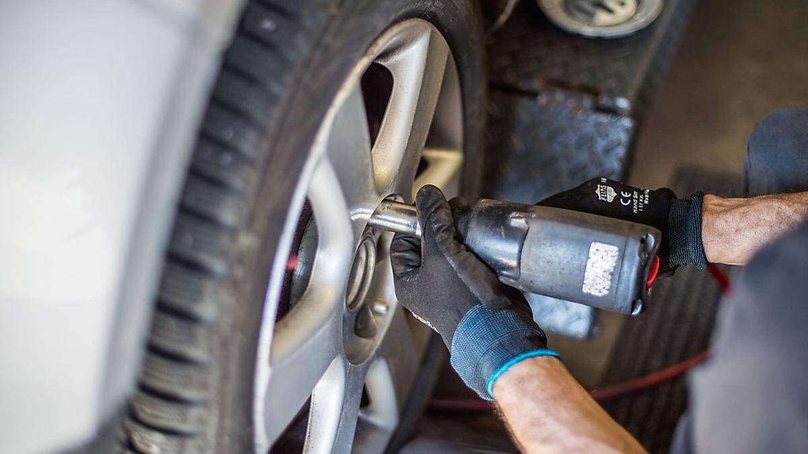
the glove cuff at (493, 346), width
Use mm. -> 82
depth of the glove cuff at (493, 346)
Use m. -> 0.974
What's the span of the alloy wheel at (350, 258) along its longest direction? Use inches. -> 16.3
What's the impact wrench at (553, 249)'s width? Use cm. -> 7.5
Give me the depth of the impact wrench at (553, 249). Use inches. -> 38.0
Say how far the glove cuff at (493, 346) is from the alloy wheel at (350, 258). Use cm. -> 15.1
